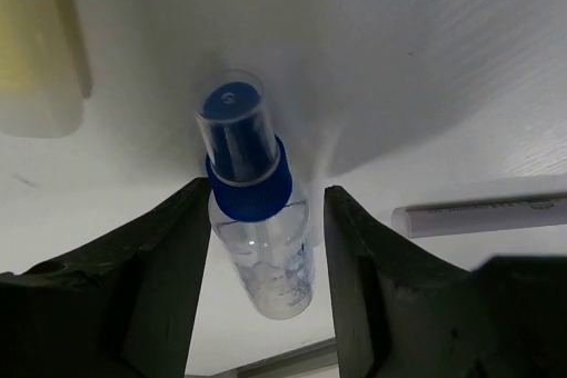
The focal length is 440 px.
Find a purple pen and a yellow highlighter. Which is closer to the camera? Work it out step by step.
Purple pen: pixel (516, 214), depth ≈ 18.4 cm
Yellow highlighter: pixel (3, 15), depth ≈ 8.3 cm
Depths: 8.3 < 18.4
Closer to the camera: yellow highlighter
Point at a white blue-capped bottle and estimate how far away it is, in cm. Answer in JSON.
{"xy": [258, 225], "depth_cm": 13.2}
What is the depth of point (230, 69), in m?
0.113
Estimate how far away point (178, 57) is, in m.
0.109
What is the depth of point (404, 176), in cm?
16.3
